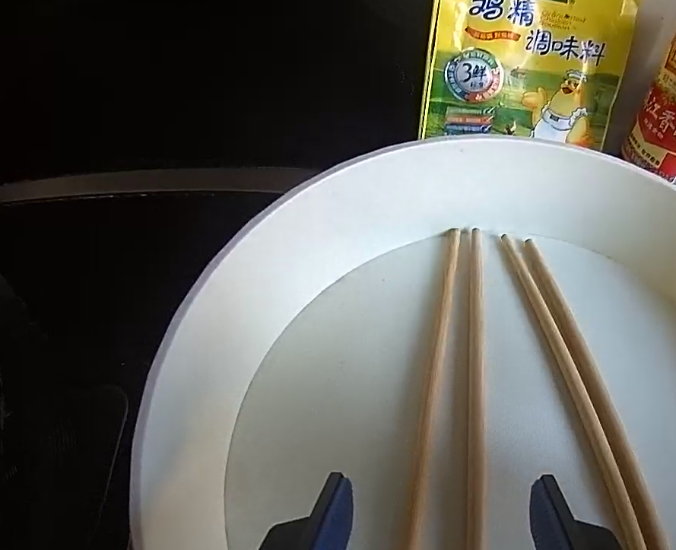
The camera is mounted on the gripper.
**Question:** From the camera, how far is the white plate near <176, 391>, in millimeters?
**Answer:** 145 mm

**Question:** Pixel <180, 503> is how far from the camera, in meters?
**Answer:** 0.134 m

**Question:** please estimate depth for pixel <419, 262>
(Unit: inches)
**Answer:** 9.0 in

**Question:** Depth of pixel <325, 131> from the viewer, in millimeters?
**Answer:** 274 mm

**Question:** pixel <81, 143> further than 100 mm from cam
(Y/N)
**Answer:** Y

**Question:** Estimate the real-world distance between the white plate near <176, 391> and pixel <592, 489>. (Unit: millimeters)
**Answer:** 165 mm

